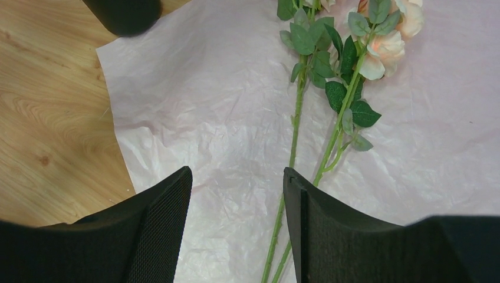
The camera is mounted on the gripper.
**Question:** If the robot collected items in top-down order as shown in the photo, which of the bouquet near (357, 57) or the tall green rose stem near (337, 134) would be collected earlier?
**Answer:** The bouquet

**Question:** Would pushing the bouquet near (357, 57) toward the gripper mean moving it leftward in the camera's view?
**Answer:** Yes

